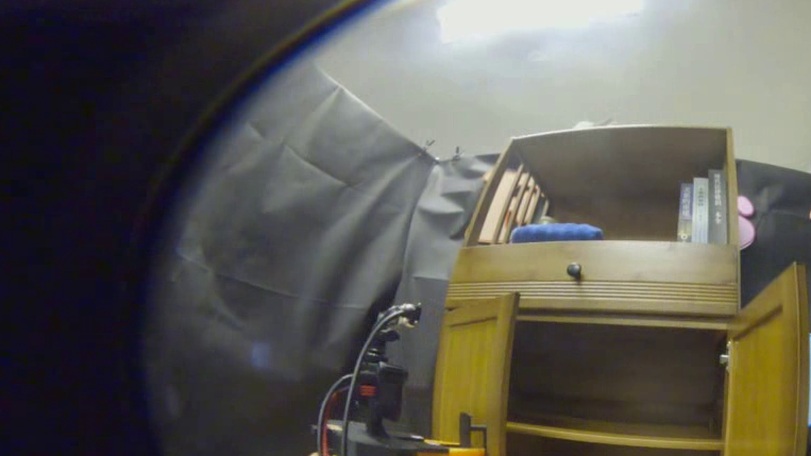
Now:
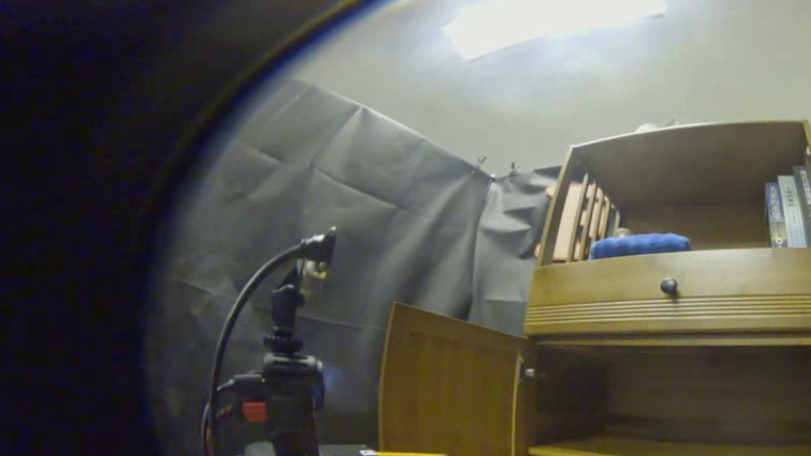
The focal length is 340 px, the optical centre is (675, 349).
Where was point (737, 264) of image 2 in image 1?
[638, 254]
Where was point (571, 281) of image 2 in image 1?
[490, 261]
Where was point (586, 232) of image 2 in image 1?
[513, 217]
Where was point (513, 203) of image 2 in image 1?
[451, 186]
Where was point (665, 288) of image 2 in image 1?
[571, 272]
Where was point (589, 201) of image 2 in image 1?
[520, 189]
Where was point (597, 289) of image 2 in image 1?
[513, 270]
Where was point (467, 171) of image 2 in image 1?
[414, 153]
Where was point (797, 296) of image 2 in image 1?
[687, 284]
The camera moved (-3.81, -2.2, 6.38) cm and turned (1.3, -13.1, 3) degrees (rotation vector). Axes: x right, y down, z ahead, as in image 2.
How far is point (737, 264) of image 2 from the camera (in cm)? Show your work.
Same point in image 1: (638, 254)
Lens distortion: too large to triangulate
Depth by eye ≈ 45.7 cm
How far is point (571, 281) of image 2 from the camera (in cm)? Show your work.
Same point in image 1: (490, 261)
Lens distortion: too large to triangulate
Depth by eye ≈ 51.3 cm
